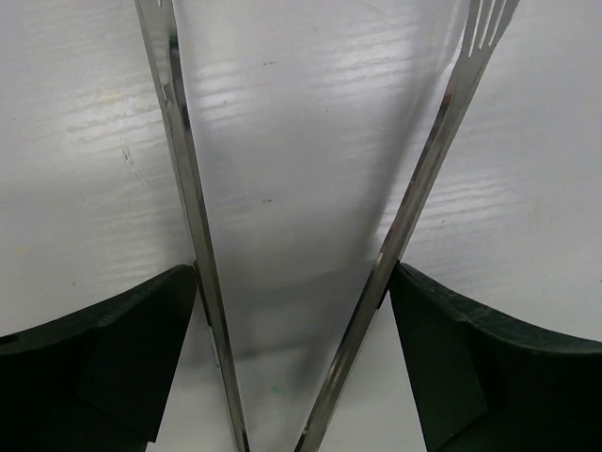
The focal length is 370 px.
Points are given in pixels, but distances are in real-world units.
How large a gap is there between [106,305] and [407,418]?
15.1cm

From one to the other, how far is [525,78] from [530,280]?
0.287ft

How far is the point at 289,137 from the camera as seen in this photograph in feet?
0.46

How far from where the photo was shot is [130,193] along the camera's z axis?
0.461 ft

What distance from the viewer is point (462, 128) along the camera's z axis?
0.15 m

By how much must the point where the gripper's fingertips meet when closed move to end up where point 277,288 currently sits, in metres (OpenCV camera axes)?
(-0.005, 0.008, 0.007)

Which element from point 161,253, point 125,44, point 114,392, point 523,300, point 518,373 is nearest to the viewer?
point 518,373

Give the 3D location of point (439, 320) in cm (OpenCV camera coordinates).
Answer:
(3.5, 2.3, 9.5)

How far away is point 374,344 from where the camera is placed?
16.8 cm

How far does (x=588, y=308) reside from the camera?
6.87 inches

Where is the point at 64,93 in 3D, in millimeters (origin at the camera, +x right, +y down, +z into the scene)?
(-85, -49, 129)

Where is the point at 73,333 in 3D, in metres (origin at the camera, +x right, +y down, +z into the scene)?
(-0.050, 0.022, 0.079)

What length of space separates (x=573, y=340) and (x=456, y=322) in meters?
0.02

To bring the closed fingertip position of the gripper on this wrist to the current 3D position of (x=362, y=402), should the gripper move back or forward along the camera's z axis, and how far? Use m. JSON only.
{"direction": "forward", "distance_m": 0.026}

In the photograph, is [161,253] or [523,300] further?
[523,300]

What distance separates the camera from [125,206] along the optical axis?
0.464 feet

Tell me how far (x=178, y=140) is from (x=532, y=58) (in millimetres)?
141

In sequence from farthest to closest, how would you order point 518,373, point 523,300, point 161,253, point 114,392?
point 523,300 → point 161,253 → point 114,392 → point 518,373

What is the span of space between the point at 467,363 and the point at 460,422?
0.052 feet

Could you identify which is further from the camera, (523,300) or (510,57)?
(523,300)

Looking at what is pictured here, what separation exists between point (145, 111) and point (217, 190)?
0.04 meters

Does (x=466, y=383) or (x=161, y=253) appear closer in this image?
(x=466, y=383)

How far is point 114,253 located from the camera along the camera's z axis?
146 millimetres

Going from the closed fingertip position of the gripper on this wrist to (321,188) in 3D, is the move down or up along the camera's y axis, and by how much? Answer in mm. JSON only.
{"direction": "up", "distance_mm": 33}

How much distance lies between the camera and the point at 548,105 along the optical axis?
14.8 centimetres

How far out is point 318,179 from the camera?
14.6 cm

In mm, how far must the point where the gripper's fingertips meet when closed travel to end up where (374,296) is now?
40
